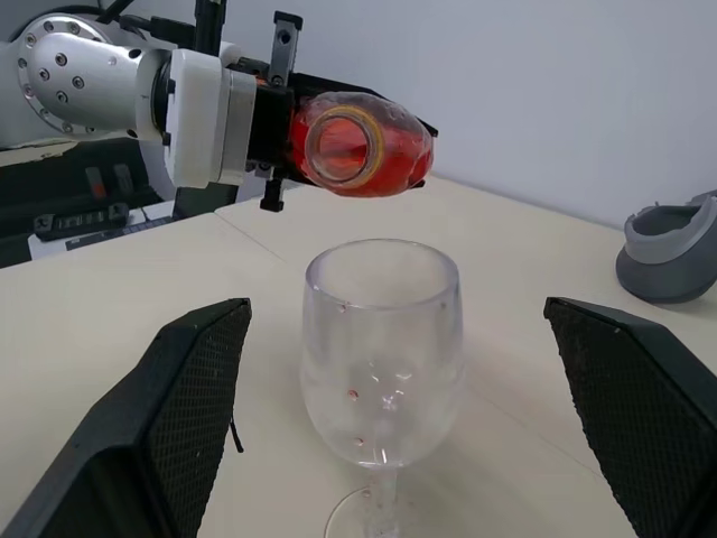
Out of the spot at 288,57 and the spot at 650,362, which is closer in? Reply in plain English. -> Closer: the spot at 650,362
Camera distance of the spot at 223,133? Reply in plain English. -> It's 0.195 m away.
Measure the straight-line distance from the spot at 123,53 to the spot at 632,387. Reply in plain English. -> It's about 0.250 m.
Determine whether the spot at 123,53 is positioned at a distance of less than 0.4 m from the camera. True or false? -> True
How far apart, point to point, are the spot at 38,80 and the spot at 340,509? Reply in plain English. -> About 0.291 m, straight-line.
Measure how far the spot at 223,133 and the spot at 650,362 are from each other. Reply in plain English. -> I'd say 0.180 m.
